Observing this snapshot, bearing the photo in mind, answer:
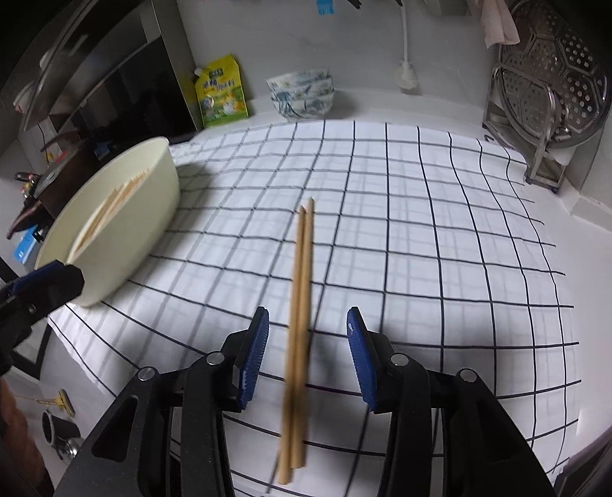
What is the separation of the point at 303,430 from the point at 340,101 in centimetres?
53.5

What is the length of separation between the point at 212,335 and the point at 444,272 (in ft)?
0.635

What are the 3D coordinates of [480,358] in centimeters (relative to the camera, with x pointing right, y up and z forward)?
(12.4, -7.0, 12.4)

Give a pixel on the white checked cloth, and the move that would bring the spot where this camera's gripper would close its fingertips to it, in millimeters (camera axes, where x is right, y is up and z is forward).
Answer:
(420,213), offset (112, 83, 82)

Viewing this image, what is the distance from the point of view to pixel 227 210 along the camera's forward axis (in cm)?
25.5

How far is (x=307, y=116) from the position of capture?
34.8cm

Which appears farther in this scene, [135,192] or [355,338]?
[135,192]

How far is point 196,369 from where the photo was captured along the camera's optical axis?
69mm

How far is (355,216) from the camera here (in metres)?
0.221

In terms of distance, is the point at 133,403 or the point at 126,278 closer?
the point at 133,403

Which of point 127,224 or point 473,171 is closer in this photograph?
point 127,224

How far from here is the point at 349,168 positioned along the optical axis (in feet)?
0.892

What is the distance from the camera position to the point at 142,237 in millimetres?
206

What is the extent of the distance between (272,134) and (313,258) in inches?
10.03

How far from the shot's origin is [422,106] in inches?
14.45

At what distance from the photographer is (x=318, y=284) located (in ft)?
0.600

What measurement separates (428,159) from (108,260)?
0.398m

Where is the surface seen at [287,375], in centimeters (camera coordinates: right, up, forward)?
(-1.3, -7.6, 14.2)
